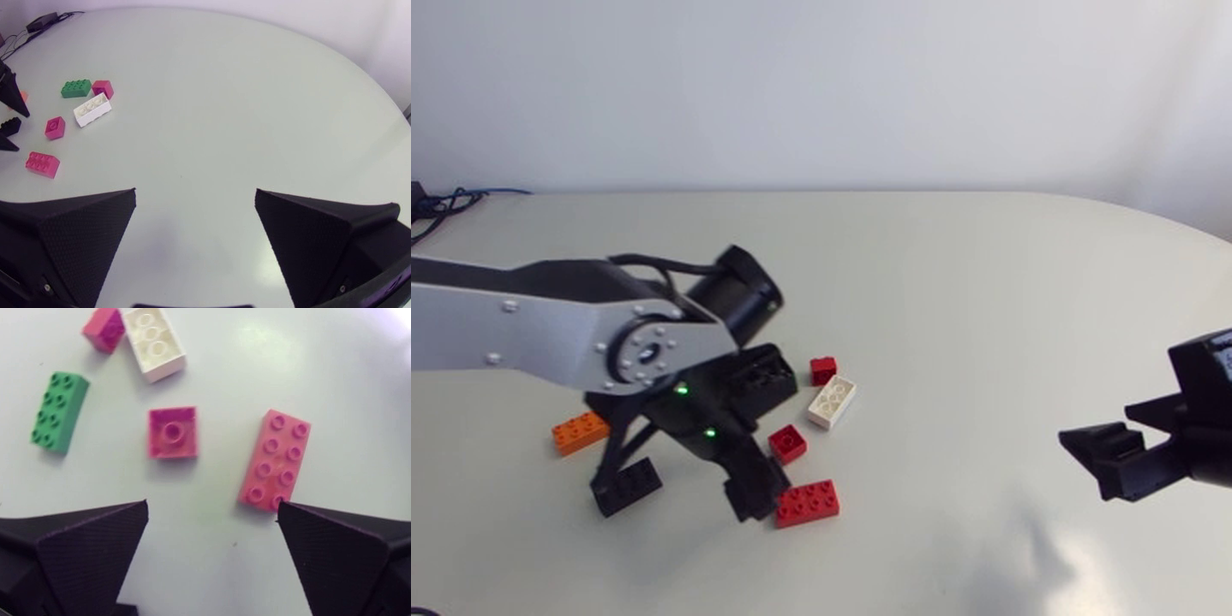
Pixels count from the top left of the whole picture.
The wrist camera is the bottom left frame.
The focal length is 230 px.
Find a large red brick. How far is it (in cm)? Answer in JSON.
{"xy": [273, 459], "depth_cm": 14.1}
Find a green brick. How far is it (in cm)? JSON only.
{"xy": [59, 410], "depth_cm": 14.9}
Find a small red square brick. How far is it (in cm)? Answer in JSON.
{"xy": [171, 434], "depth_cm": 14.4}
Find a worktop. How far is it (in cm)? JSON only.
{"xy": [359, 383], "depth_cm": 16.7}
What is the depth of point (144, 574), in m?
0.152
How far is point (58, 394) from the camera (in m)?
0.147
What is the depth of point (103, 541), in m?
0.071
